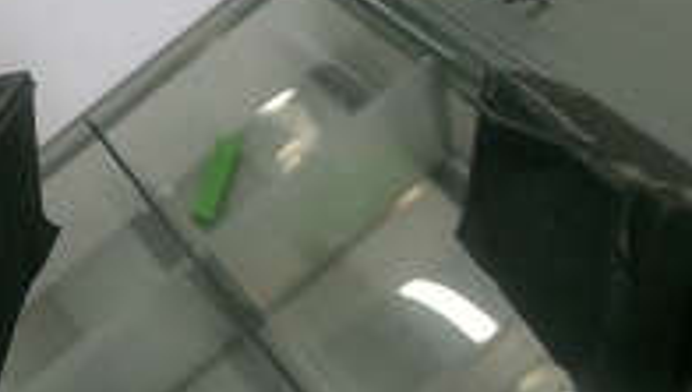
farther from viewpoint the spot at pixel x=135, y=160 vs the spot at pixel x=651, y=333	the spot at pixel x=135, y=160
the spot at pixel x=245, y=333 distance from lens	18.2 cm
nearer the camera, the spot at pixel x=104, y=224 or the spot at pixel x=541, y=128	the spot at pixel x=541, y=128
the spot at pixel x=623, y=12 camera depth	20.5 cm
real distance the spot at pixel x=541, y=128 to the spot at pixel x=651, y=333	2.4 cm
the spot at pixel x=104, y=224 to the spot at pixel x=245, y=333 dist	5.0 cm
